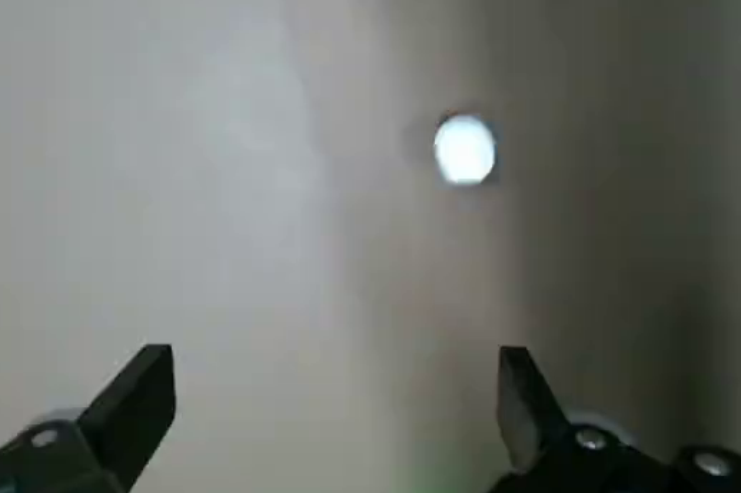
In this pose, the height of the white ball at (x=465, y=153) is 2 cm.
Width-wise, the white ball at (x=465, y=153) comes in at 4 cm.
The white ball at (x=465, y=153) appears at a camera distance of 38 cm.
